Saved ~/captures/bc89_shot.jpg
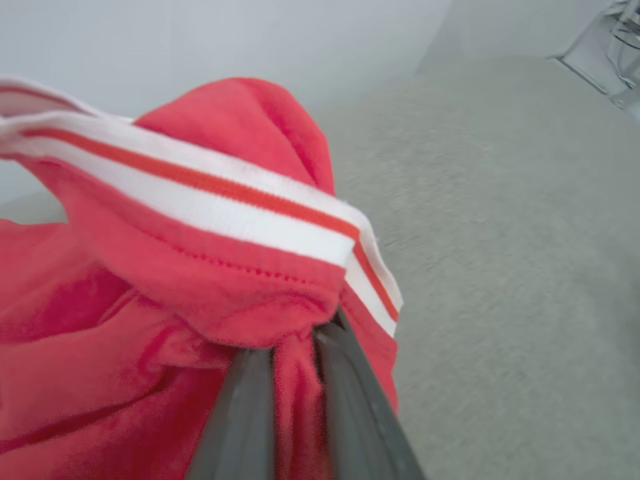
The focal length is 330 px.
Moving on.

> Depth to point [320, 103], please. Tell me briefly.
Roughly 19.3 inches.
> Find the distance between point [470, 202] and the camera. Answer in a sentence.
I'd say 11.4 inches.
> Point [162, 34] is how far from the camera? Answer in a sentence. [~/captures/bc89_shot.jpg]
Point [162, 34] sits about 11.5 inches away.
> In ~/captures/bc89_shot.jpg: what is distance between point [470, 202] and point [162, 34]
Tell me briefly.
~12.6 inches
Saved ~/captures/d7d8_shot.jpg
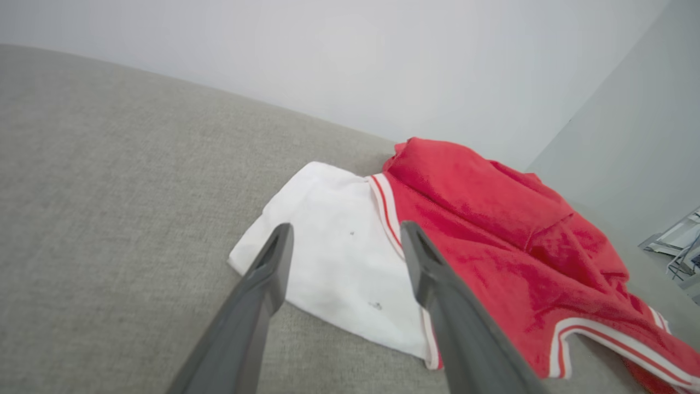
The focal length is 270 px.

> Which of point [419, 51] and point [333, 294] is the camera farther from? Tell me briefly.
Looks like point [419, 51].
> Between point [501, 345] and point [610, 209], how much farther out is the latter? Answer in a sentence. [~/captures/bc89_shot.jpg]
Point [610, 209] is farther by 3.9 inches.
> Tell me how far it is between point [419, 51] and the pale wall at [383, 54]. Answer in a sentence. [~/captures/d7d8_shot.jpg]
I'd say 2.8 inches.
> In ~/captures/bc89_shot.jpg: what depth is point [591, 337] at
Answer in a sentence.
Its depth is about 9.7 inches.
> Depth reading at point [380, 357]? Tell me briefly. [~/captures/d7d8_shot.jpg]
5.9 inches or so.
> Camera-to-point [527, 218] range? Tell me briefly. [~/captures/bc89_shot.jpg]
Somewhere near 11.6 inches.
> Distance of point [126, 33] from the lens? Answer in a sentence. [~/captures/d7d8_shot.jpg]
I'd say 15.9 inches.
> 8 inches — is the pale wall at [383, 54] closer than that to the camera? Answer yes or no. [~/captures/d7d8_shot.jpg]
No
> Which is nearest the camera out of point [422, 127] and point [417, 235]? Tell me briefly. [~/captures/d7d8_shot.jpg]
Looks like point [417, 235].
